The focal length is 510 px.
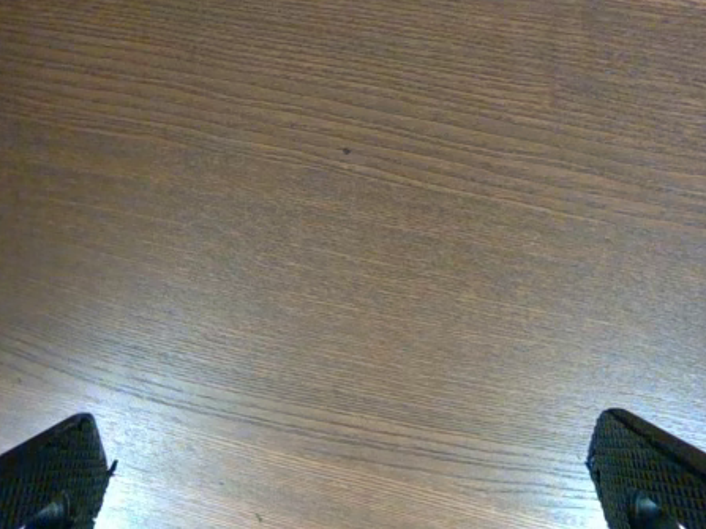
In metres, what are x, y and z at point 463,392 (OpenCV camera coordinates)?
(0.063, 0.073, 0.295)

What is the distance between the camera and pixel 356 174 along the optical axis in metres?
0.280

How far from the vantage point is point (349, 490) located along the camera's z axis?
1.051 feet

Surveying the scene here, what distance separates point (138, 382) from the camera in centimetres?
33.0

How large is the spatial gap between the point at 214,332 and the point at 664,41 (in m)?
0.287

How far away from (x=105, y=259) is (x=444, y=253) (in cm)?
20.6

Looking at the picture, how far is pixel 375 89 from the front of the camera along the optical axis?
26.9 centimetres

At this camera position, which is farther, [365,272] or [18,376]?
[18,376]

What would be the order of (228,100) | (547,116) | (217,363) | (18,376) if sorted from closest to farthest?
(547,116), (228,100), (217,363), (18,376)

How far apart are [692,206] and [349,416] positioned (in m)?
0.218

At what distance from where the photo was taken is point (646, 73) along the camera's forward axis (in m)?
0.247

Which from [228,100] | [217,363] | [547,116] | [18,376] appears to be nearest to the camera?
[547,116]

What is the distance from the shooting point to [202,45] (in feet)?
0.917

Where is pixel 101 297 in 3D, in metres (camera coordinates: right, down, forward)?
(-0.158, 0.021, 0.321)

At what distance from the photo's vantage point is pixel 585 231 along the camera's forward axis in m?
0.267

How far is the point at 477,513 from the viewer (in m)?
0.310

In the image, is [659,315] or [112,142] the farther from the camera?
[112,142]

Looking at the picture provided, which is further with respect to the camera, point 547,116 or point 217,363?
point 217,363

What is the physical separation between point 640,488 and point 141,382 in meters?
0.310

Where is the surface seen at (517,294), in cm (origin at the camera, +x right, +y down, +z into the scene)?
(8.9, 1.6, 27.9)

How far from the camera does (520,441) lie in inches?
11.64

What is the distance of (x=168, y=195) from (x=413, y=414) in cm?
19.3

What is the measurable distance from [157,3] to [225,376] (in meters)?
0.218
